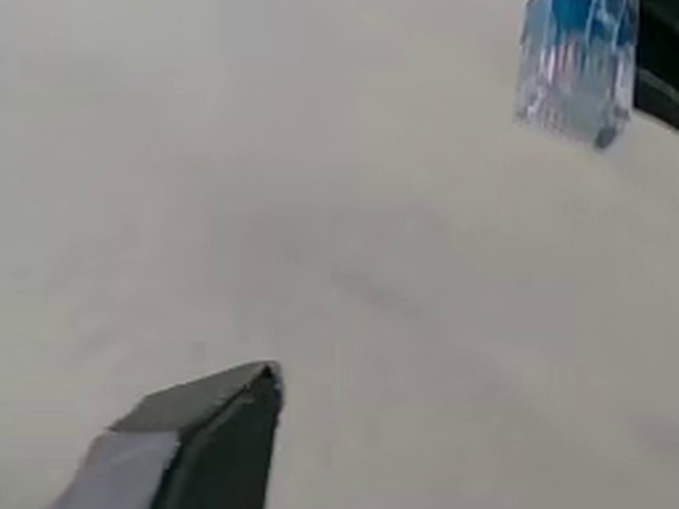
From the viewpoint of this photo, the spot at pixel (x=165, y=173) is 7.3 in away.
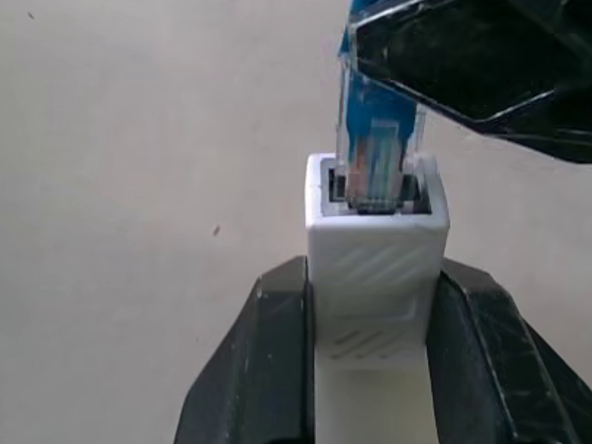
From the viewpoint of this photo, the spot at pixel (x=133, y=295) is 4.4 in away.
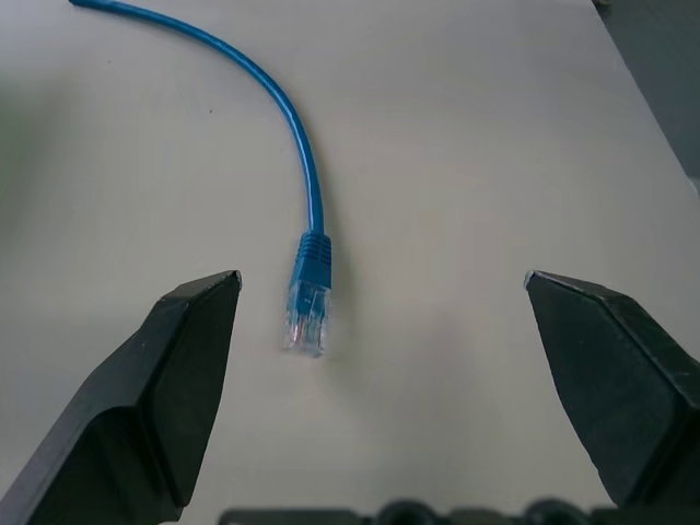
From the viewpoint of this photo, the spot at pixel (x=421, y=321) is 5.3 in away.
